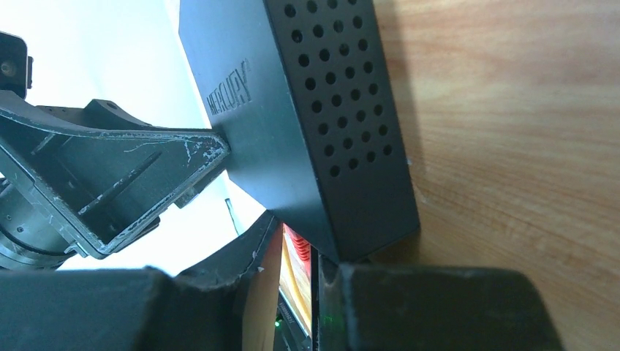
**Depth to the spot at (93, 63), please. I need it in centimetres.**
Around 44.6 centimetres

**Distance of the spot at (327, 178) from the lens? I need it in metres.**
Around 0.072 metres

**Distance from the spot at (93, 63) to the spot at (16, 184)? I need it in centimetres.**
Around 37.2 centimetres

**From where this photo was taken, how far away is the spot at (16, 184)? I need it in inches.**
Around 6.1 inches

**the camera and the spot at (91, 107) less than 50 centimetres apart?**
Yep

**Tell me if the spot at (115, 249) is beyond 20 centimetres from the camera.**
Nope

